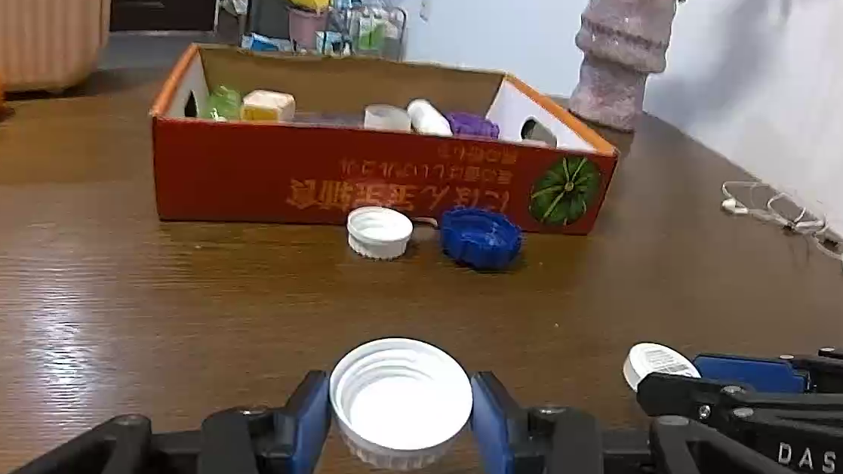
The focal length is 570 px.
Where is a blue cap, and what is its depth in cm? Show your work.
Location: (480, 238)
Opposite edges: (438, 229), (520, 249)
Size in the image = √((520 − 438)² + (249 − 229)²) = 84 px
True size ≈ 5.5 cm
Distance from the camera = focal length × true size ÷ size in the image = 570 × 5.5 ÷ 84 = 37.3 cm
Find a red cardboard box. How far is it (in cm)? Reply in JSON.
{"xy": [376, 181], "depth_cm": 36.3}
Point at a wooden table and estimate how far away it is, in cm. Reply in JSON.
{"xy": [29, 317], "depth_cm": 24.3}
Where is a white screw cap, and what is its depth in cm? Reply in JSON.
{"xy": [401, 398], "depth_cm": 14.9}
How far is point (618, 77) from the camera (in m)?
0.721
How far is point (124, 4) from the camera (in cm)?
399.2
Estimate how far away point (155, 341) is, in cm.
25.2
